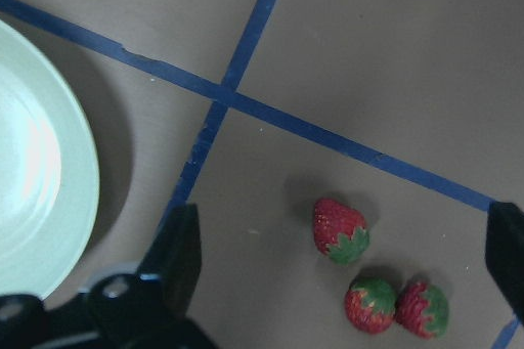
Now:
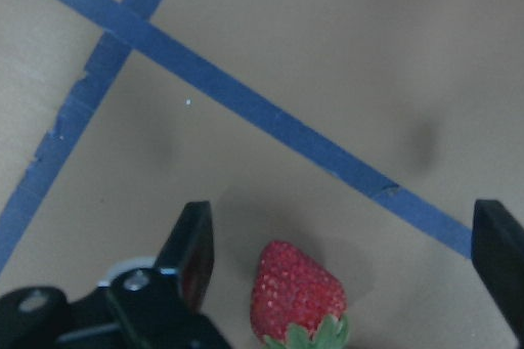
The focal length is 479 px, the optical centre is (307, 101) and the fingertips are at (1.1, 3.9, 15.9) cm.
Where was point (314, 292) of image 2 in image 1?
[347, 217]
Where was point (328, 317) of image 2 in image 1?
[357, 227]
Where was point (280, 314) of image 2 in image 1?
[332, 230]
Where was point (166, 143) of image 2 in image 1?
[252, 155]
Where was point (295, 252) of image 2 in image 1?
[332, 201]
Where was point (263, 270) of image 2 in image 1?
[317, 213]
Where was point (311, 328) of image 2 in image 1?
[349, 234]
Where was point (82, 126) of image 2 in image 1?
[205, 154]
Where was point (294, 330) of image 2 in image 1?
[340, 236]
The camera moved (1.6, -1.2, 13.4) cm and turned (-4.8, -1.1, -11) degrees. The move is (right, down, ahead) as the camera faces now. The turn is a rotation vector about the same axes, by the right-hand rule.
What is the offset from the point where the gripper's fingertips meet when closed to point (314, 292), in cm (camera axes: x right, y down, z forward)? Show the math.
Match in image 1: (347, 217)
Lens distortion: small
Corrected for the turn = (347, 217) rotated by (4.8, 1.1, 11) degrees = (337, 182)
Parallax in y = 182 - 292 = -110 px
Pixels from centre = 182 - 101 = 81 px
Depth = (focal length × move down - pixels from centre × move ahead) / parallax = (479 × (-1.2) - 81 × 13.4) / (-110) = (-574.8 - 1085.4) / (-110) = -1660.2 / (-110) = 15.1 cm
Right of the camera = (x - centre x) × depth / focal length = (314 - 307) × 15.1 / 479 = 0.2 cm
Down from the camera = (y - centre y) × depth / focal length = (292 - 101) × 15.1 / 479 = 6.0 cm
Offset = (right, down, depth) - fingertips = (0.2, 6.0, 15.1) - (1.1, 3.9, 15.9) = (-0.9, 2.1, -0.8) cm
Between the fingers? no
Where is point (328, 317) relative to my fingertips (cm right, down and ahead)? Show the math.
Match in image 1: (357, 227)
Lens distortion: small
Corrected for the turn = (357, 227) rotated by (4.8, 1.1, 11) degrees = (344, 193)
Parallax in y = 193 - 317 = -124 px
Pixels from centre = 193 - 101 = 92 px
Depth = (focal length × move down - pixels from centre × move ahead) / parallax = (479 × (-1.2) - 92 × 13.4) / (-124) = (-574.8 - 1232.8) / (-124) = -1807.6 / (-124) = 14.6 cm
Right of the camera = (x - centre x) × depth / focal length = (328 - 307) × 14.6 / 479 = 0.6 cm
Down from the camera = (y - centre y) × depth / focal length = (317 - 101) × 14.6 / 479 = 6.6 cm
Offset = (right, down, depth) - fingertips = (0.6, 6.6, 14.6) - (1.1, 3.9, 15.9) = (-0.5, 2.7, -1.3) cm
Between the fingers? no
